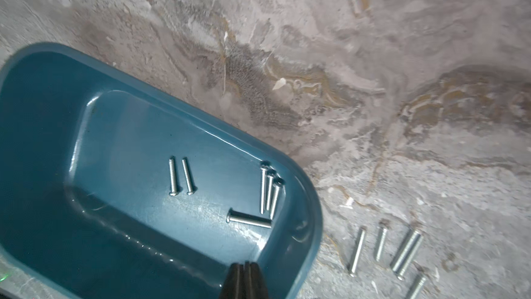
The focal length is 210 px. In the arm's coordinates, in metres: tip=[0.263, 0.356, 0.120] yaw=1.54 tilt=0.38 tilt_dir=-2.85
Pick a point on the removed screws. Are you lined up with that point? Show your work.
Removed screws: pixel (405, 254)
Where the gripper would land: (262, 202)
Offset right in the image ≈ 0.130 m
Offset up in the image ≈ -0.041 m
Image right, in the arm's axes = (cos(yaw), sin(yaw)) = (cos(1.54), sin(1.54)) = (0.031, 1.000)
Image up, in the arm's axes = (-sin(yaw), cos(yaw)) = (-1.000, 0.031)
Move = offset right · image right + offset up · image up = 0.130 · (0.031, 1.000) + (-0.041) · (-1.000, 0.031) = (0.045, 0.129) m
Target = tip + move = (0.263, 0.356) + (0.045, 0.129) = (0.308, 0.485) m
Distance to move = √(0.045² + 0.129²) = 0.137 m
Lined up (within 0.02 m)? 0.137 ≥ 0.02, so no
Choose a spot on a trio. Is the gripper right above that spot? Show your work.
Trio: pixel (269, 191)
Where the gripper would land: (262, 202)
Offset right in the image ≈ 0.007 m
Offset up in the image ≈ 0.010 m
Image right, in the arm's axes = (cos(yaw), sin(yaw)) = (cos(1.54), sin(1.54)) = (0.031, 1.000)
Image up, in the arm's axes = (-sin(yaw), cos(yaw)) = (-1.000, 0.031)
Move = offset right · image right + offset up · image up = 0.007 · (0.031, 1.000) + 0.010 · (-1.000, 0.031) = (-0.010, 0.007) m
Target = tip + move = (0.263, 0.356) + (-0.010, 0.007) = (0.253, 0.363) m
Distance to move = √((-0.010)² + 0.007²) = 0.012 m
Lined up (within 0.02 m)? 0.012 < 0.02, so yes
